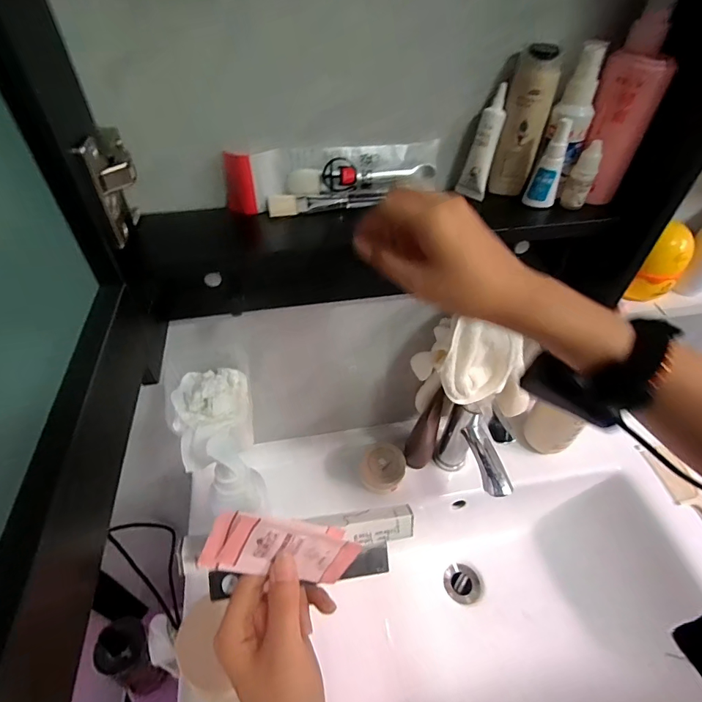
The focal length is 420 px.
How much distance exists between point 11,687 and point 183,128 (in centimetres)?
34.8

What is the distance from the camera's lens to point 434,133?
37.9cm

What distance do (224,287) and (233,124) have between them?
0.488 ft

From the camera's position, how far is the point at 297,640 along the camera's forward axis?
0.819 feet

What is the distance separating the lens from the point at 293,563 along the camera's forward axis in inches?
10.28

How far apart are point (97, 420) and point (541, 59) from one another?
397 millimetres

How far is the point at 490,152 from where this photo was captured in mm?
369

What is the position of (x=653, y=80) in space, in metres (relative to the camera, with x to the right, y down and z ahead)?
(0.228, -0.204, 0.314)

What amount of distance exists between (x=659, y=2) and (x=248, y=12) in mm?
295

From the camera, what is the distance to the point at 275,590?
0.255 metres

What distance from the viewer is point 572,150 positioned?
0.359 m

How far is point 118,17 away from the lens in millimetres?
281

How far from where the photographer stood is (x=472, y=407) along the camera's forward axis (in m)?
0.544

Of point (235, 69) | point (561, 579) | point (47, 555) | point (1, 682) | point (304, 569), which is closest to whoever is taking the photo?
point (1, 682)

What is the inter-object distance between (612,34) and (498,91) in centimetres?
9.2

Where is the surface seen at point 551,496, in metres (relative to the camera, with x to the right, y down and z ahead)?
(0.326, 0.236, 0.677)

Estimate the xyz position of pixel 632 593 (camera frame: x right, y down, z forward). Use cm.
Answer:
(39.5, 34.2, 58.7)

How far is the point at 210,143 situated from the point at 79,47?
9.8 cm

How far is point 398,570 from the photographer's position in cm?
70.7

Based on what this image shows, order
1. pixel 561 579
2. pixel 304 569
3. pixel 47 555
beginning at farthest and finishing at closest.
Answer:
1. pixel 561 579
2. pixel 304 569
3. pixel 47 555

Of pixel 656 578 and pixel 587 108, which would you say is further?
pixel 656 578

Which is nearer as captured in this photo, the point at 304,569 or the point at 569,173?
the point at 304,569
